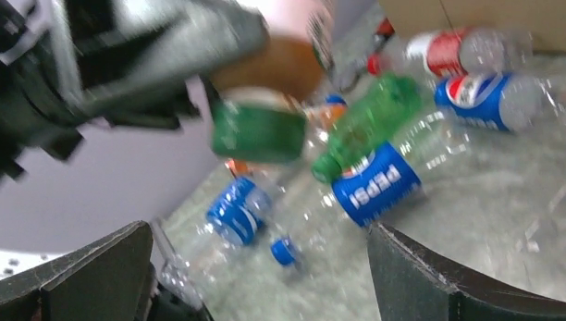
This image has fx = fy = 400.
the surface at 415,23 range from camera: 21.4 inches
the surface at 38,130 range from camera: 9.5 inches
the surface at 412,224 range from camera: 15.7 inches
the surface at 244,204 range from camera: 20.0 inches
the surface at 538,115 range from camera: 15.3 inches
